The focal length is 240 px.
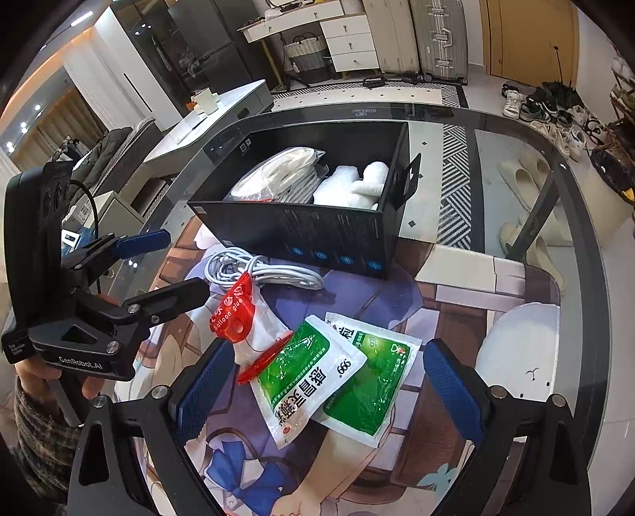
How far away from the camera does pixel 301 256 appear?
0.200m

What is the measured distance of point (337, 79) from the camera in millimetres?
1478

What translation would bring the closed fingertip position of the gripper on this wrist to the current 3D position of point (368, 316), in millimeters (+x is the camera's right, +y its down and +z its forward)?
(28, -5, 49)

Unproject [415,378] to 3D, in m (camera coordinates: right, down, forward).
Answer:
(0.059, 0.071, 0.149)

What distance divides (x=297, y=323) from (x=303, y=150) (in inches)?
6.60

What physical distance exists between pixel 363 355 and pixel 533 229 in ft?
1.346

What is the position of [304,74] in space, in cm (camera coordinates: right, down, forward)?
(-21.1, -166.8, 151.2)

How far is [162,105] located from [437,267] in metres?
3.468

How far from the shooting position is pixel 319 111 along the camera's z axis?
1.247 feet

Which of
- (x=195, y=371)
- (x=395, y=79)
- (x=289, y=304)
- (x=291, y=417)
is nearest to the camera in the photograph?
(x=195, y=371)

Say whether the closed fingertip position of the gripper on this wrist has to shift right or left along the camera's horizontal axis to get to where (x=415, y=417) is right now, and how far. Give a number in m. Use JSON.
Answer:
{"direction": "right", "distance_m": 0.056}

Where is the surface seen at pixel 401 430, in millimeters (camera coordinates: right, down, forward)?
(48, 104, 134)

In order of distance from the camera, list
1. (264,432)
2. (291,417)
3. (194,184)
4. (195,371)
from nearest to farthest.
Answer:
(195,371)
(291,417)
(264,432)
(194,184)

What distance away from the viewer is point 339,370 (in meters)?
0.136

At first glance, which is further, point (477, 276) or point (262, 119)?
point (262, 119)

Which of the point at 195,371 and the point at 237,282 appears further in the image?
the point at 237,282

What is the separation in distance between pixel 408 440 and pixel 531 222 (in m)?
0.407

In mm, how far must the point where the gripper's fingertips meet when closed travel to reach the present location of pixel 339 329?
36

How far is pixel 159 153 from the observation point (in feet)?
2.804

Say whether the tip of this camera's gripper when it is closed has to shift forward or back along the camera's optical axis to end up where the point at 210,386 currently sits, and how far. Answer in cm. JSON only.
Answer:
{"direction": "back", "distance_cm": 5.0}

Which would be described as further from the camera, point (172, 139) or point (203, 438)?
point (172, 139)

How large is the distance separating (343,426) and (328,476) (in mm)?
44

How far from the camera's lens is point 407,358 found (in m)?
0.154

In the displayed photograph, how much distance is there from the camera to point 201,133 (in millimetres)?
741

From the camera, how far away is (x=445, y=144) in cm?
71.4

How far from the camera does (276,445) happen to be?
147 millimetres

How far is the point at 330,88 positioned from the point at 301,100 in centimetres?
24.2
